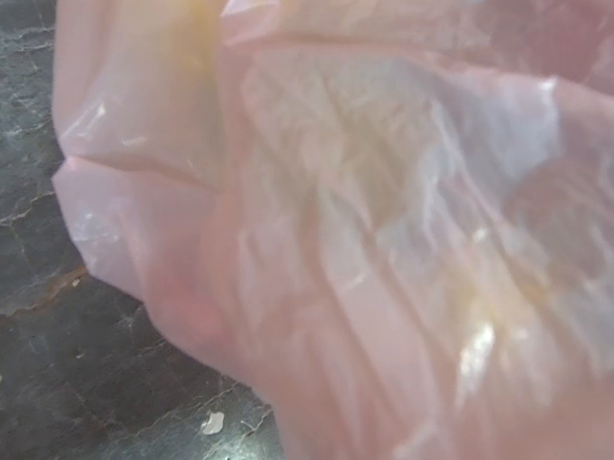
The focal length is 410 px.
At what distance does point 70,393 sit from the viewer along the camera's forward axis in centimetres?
17.2

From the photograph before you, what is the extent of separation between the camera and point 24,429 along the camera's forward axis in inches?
6.64

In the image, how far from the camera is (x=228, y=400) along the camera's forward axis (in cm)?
18.1

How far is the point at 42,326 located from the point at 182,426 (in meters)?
0.064

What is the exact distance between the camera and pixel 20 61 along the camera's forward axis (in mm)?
175

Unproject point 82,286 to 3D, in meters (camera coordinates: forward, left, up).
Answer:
(0.174, 0.086, -0.019)

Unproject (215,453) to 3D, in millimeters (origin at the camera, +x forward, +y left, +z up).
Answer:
(179, 34, -81)

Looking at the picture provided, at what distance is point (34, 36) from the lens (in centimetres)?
17.6

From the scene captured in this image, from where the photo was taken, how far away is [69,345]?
17.2 cm

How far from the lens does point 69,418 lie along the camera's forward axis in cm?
17.1

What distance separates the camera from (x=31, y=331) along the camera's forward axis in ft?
0.560

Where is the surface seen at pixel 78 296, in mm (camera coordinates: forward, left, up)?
(174, 87, -23)

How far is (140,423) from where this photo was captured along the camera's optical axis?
17.5cm
